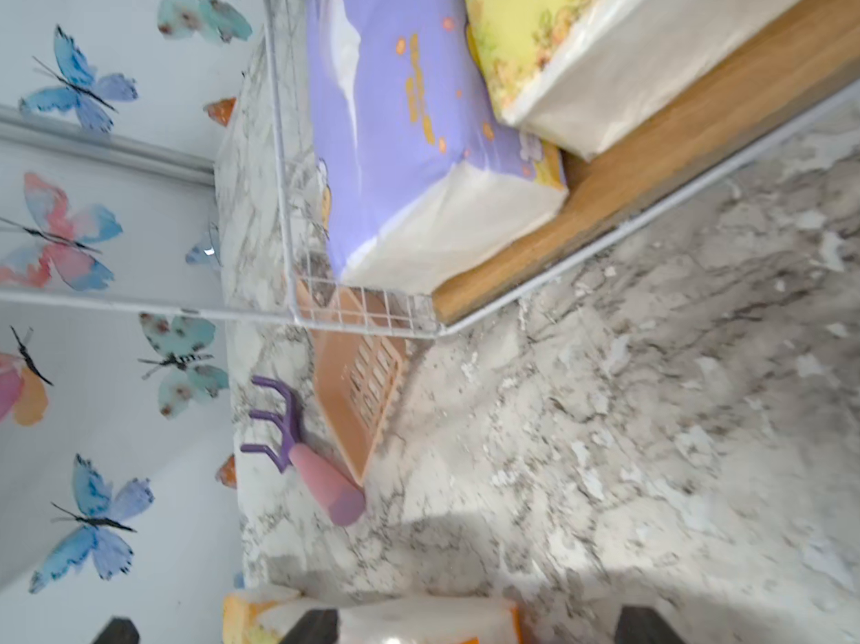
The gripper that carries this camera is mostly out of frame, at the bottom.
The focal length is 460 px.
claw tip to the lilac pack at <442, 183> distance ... 11.4 centimetres
